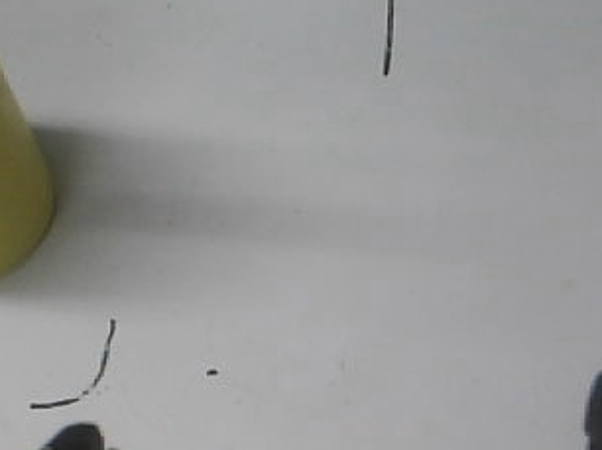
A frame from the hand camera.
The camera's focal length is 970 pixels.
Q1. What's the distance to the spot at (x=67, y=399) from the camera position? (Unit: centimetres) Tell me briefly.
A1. It's roughly 31.1 cm from the lens.

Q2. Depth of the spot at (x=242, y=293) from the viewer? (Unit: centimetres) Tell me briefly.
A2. It's 32.6 cm away.

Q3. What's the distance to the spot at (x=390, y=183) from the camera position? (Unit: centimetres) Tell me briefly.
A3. Roughly 34.4 cm.

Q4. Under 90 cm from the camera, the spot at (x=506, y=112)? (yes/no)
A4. yes

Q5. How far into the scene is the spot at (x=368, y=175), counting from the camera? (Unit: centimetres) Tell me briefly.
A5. About 34.4 cm from the camera.

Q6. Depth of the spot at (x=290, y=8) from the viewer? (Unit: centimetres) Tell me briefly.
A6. Maybe 37.2 cm.

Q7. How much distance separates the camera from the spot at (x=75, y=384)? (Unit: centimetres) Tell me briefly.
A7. I'd say 31.3 cm.

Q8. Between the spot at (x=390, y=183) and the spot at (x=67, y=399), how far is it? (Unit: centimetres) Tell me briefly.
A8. Straight line: 13.1 cm.

